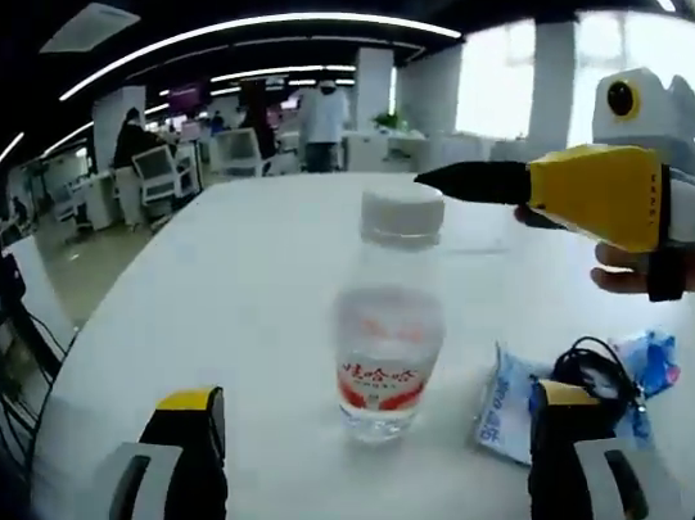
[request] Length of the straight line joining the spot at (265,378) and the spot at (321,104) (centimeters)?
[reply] 264.1 centimeters.
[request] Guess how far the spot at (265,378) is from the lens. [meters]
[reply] 0.223 meters.
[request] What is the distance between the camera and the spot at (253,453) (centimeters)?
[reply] 15.8 centimeters.
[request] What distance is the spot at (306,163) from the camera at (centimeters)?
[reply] 278.9 centimeters.
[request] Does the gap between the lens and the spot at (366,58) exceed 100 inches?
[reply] Yes.
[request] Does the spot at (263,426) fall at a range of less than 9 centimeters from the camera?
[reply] No.
